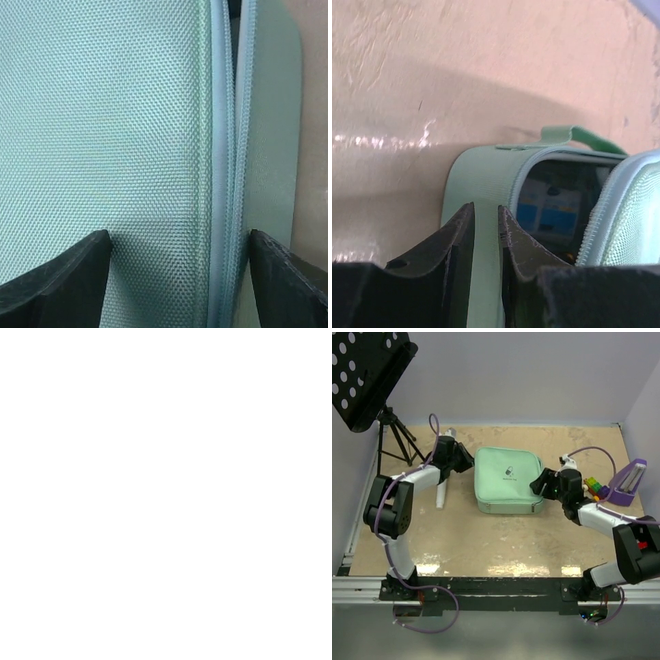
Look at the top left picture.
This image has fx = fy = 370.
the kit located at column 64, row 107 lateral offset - Left by 49 mm.
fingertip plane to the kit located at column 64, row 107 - 47 mm.
